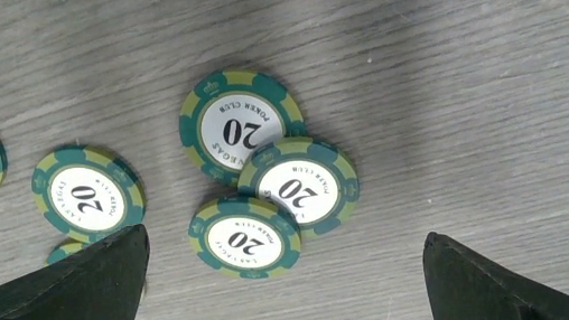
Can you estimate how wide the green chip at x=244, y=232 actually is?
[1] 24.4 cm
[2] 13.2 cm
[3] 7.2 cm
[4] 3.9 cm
4

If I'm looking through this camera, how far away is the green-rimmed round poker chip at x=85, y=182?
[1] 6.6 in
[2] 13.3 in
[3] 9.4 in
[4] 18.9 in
1

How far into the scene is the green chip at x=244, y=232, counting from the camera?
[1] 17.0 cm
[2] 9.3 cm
1

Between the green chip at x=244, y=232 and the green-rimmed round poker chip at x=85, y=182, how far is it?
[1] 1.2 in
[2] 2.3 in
2

